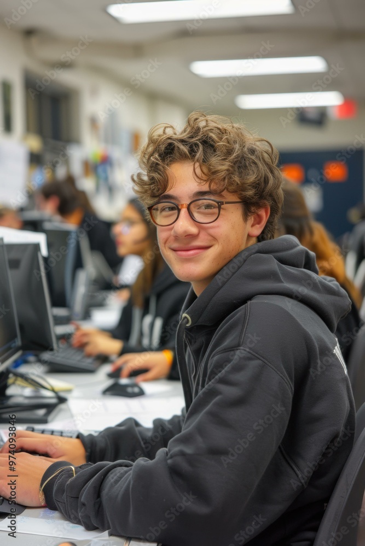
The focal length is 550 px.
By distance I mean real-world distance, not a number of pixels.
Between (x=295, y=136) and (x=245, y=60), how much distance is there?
390cm

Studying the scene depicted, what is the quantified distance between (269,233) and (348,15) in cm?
395

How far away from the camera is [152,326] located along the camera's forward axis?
219cm

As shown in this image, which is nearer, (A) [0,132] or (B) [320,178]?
(A) [0,132]

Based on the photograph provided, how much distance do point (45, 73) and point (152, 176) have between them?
474cm

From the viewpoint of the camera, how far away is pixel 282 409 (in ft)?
2.72

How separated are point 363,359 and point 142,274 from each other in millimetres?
1075

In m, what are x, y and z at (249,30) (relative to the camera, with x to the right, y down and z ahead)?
(0.57, -2.08, 4.73)

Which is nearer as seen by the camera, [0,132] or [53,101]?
[0,132]

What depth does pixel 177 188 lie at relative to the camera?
3.31ft

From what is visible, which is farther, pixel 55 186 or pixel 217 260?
pixel 55 186

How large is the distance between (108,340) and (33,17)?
3.44m

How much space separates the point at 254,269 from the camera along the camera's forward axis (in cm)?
95

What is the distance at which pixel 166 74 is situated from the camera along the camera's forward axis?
6438mm

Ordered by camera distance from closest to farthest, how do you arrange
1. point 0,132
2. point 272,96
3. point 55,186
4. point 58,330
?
point 58,330 → point 55,186 → point 0,132 → point 272,96

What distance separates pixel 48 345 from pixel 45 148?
4.11 metres

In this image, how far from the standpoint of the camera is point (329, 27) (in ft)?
15.3

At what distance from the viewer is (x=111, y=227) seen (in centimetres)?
430

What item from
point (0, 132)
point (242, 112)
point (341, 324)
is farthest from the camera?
point (242, 112)

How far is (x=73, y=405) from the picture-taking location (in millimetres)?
1582

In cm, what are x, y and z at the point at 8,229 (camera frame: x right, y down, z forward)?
(-55, -14, 175)

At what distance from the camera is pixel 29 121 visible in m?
5.19

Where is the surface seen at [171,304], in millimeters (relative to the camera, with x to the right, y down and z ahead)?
(-41, 119, 2078)
